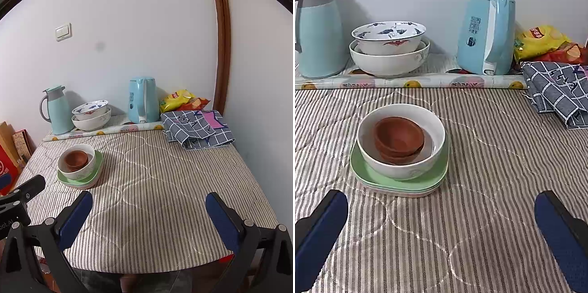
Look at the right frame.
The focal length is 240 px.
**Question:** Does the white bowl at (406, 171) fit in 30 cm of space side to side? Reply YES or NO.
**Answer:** YES

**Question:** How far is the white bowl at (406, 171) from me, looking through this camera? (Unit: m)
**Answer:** Somewhere near 0.297 m.

